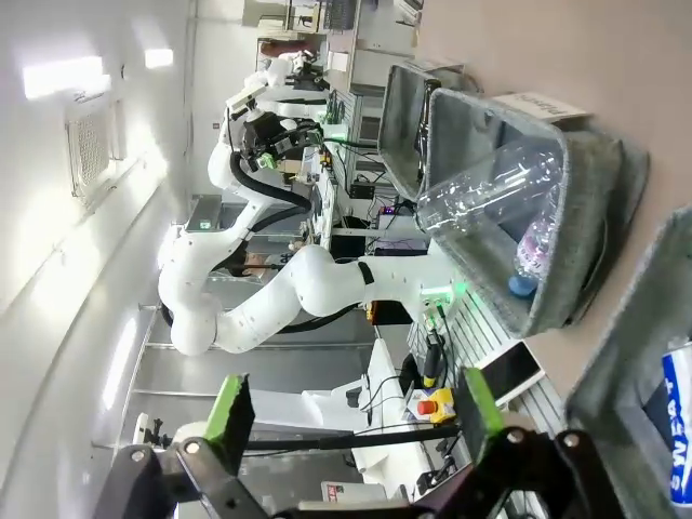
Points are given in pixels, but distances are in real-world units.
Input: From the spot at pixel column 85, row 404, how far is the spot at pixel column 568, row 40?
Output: About 320 centimeters
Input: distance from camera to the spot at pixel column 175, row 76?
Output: About 405 centimeters
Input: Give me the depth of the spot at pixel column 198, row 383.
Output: About 313 centimeters
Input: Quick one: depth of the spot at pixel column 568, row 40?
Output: About 36 centimeters
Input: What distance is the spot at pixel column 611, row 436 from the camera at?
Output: About 28 centimeters
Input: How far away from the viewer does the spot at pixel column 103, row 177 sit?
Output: About 269 centimeters
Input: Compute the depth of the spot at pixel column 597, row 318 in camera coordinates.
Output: About 35 centimeters
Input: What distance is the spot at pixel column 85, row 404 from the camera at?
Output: About 230 centimeters
